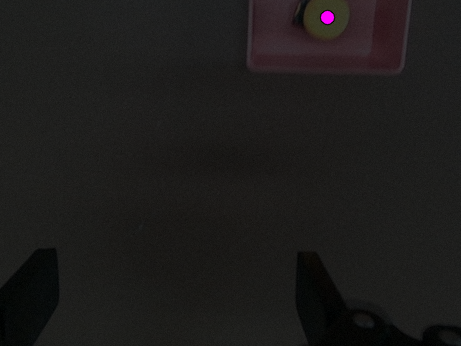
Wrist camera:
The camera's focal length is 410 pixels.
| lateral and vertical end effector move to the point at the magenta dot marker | 11.6 centimetres to the right and 12.1 centimetres up |
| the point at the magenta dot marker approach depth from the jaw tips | 20.0 centimetres |
